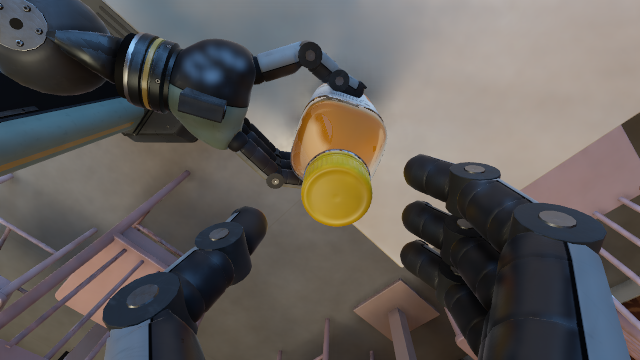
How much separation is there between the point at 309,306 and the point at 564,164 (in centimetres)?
135.5

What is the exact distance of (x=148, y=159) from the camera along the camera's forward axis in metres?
1.246

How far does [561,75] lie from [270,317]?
67.51 inches

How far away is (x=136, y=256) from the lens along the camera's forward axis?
35.01 inches

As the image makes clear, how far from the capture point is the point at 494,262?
87 mm

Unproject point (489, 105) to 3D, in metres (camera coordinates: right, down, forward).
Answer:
(0.216, -0.095, 0.349)

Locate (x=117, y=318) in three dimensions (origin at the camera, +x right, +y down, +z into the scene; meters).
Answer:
(-0.057, 0.039, 0.077)

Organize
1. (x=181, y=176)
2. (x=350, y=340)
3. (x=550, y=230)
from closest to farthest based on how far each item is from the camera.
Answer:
(x=550, y=230) < (x=181, y=176) < (x=350, y=340)

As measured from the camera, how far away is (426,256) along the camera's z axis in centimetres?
12.7

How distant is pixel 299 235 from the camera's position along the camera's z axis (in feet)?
4.499

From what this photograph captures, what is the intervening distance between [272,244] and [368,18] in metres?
1.241

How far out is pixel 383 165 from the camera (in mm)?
392

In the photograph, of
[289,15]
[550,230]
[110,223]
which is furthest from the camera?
[110,223]

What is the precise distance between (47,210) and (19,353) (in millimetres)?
1195

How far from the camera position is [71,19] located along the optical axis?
189 millimetres

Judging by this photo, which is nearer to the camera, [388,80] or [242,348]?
[388,80]

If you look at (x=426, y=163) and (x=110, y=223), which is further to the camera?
(x=110, y=223)

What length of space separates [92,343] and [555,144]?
176.0 cm

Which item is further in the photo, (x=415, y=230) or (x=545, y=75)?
(x=545, y=75)

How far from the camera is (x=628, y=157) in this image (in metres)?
0.658

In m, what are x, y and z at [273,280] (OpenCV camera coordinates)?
(-0.256, 0.553, 1.509)

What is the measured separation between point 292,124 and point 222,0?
0.534ft

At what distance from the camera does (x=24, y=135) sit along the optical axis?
0.537 metres
